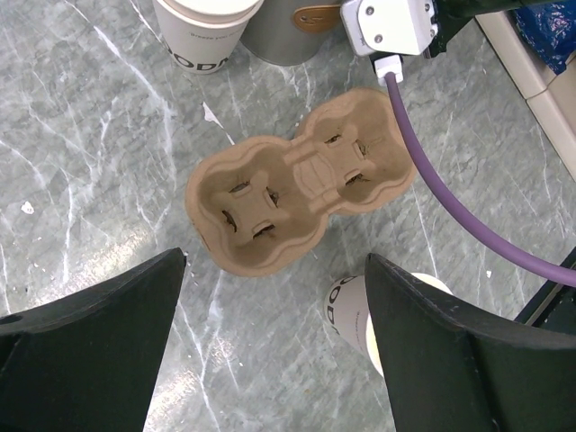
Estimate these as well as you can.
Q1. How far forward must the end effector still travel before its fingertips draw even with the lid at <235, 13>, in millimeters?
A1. 167 mm

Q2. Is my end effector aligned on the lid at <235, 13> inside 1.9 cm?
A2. Nope

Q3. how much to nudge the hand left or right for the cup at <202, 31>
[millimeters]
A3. Left by 55 mm

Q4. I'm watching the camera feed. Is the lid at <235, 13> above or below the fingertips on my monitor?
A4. Above

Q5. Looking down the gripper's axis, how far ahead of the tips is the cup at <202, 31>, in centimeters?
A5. 17.3 cm

